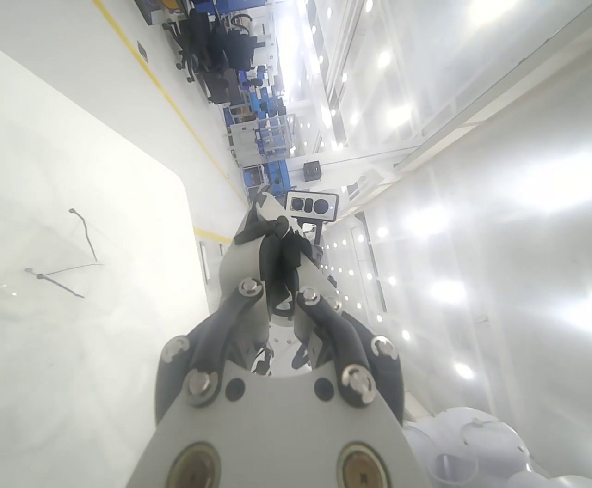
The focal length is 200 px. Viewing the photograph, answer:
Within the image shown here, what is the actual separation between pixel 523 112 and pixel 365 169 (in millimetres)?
2894

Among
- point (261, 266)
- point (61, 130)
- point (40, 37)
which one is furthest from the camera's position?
point (40, 37)

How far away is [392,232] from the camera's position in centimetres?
538.9

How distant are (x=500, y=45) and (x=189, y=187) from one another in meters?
4.56

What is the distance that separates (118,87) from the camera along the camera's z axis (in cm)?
149.2

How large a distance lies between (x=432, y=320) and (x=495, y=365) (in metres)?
1.16

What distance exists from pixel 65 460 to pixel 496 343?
210.30 inches

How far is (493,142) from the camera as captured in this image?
10.585 feet

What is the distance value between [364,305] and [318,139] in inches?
207.35

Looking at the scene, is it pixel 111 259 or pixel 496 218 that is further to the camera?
pixel 496 218

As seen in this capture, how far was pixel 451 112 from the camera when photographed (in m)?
3.56

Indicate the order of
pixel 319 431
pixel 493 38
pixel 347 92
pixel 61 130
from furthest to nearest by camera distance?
pixel 347 92 → pixel 493 38 → pixel 61 130 → pixel 319 431

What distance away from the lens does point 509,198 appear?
3.14 metres

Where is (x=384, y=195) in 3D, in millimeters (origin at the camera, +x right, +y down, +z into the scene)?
(2688, -1275, 5565)

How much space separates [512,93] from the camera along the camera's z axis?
2.81 metres

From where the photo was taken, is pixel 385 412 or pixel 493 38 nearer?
pixel 385 412

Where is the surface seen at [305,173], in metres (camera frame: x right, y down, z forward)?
(0.595, -1.966, 5.865)

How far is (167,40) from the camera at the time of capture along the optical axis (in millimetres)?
2553

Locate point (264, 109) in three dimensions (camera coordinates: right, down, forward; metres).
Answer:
(-0.550, -3.589, 5.573)

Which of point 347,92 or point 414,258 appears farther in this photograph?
point 347,92

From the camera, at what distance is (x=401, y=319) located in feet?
17.81

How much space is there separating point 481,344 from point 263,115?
7.00 m

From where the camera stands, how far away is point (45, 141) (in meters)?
0.28
